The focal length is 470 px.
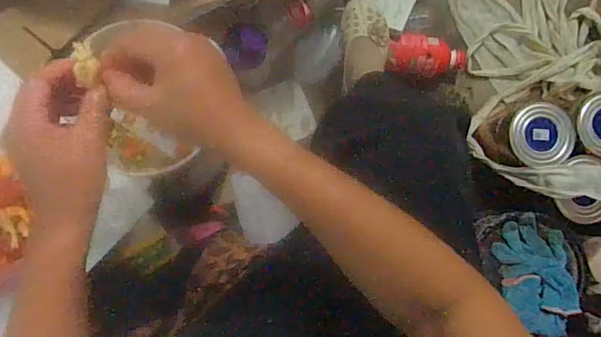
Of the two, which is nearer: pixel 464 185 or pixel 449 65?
pixel 464 185

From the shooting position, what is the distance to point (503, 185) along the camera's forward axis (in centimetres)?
85.9

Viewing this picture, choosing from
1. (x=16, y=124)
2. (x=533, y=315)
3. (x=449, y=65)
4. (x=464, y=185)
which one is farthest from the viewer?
(x=449, y=65)

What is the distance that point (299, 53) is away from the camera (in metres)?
1.00

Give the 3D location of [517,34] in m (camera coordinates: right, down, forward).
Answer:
(0.465, -0.286, 1.003)

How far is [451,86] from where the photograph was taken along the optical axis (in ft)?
3.29

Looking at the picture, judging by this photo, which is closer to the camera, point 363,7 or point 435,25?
point 363,7

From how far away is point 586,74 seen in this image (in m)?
0.95

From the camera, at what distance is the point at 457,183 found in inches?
35.19

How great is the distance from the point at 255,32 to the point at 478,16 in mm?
510

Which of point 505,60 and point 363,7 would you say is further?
point 505,60

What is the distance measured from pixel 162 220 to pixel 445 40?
700 millimetres

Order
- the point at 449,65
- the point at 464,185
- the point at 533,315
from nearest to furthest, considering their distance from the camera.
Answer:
1. the point at 533,315
2. the point at 464,185
3. the point at 449,65

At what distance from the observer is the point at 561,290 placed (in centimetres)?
79.7

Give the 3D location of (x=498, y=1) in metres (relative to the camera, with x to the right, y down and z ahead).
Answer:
(0.425, -0.357, 1.008)

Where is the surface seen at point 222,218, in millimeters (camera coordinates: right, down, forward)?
(-107, 70, 655)

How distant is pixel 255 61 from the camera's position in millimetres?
852

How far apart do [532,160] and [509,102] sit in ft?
0.66

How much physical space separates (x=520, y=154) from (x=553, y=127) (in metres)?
0.07

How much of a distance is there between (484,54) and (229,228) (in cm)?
69.1

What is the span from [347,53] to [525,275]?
0.51m

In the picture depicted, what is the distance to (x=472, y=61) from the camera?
3.304 feet

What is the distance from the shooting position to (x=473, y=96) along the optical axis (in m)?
1.01
